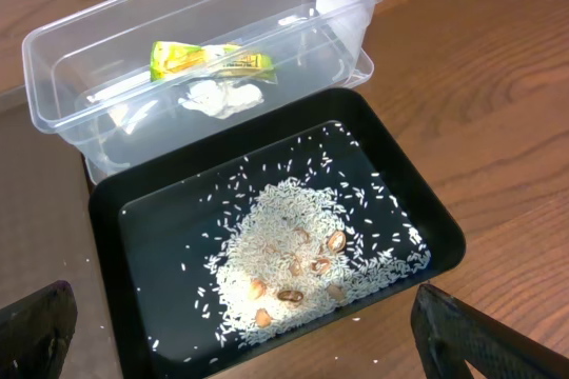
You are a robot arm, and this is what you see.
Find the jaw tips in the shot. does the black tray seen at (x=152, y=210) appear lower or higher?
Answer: higher
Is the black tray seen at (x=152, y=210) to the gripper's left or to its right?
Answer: left
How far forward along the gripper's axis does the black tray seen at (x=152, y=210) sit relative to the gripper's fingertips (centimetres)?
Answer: 22.0 cm
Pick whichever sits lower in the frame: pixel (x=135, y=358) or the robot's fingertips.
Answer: pixel (x=135, y=358)
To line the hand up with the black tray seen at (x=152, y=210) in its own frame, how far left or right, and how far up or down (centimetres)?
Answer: left: 8.6 cm, down: 8.6 cm
